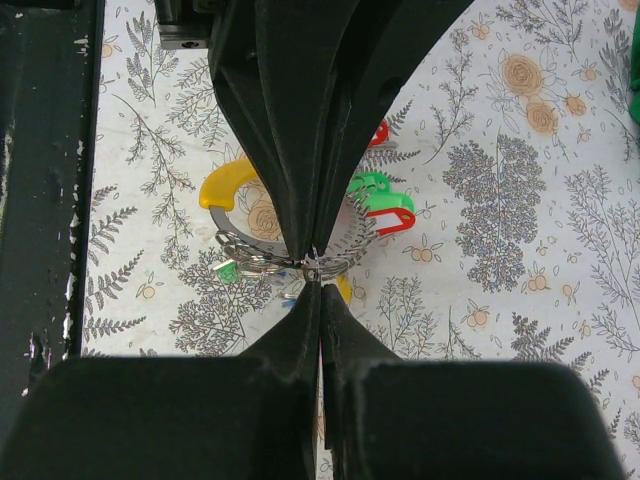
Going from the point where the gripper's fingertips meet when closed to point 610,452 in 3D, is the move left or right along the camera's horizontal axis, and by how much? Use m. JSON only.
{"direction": "right", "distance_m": 0.023}

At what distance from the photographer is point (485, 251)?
0.296m

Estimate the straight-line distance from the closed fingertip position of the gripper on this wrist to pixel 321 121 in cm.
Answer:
6.5

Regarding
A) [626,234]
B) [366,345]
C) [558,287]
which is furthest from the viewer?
[626,234]

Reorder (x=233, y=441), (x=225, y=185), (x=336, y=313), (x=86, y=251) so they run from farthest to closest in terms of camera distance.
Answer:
(x=86, y=251), (x=225, y=185), (x=336, y=313), (x=233, y=441)

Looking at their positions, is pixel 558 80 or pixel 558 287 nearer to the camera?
pixel 558 287

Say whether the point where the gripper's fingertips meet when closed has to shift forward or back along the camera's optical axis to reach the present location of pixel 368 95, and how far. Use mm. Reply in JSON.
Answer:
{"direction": "back", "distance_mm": 37}

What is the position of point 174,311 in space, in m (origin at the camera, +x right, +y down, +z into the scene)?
(-0.095, 0.043, 0.249)

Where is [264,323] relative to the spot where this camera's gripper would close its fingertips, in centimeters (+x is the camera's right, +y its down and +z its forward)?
(-3.8, 3.3, 10.9)

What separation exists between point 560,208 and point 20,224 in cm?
39.0

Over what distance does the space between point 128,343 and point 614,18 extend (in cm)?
49.5

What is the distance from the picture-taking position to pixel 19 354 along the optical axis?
229mm

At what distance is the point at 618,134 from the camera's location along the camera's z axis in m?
0.340

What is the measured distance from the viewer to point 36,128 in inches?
9.99

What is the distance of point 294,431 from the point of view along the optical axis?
0.055m

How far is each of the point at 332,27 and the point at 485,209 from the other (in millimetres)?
252

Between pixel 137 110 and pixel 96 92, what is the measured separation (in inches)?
1.17

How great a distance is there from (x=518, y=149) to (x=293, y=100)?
276 millimetres

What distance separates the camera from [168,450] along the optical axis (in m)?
0.030

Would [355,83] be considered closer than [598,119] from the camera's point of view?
Yes

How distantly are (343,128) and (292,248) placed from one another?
0.054m

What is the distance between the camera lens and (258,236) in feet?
0.878

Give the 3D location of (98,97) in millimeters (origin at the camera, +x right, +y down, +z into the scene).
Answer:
(-154, -101, 266)

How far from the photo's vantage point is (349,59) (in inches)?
4.07

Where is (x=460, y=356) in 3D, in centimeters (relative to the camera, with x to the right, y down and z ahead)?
(9.7, 8.0, 27.8)

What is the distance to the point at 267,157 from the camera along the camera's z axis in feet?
0.494

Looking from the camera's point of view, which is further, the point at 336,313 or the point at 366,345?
the point at 336,313
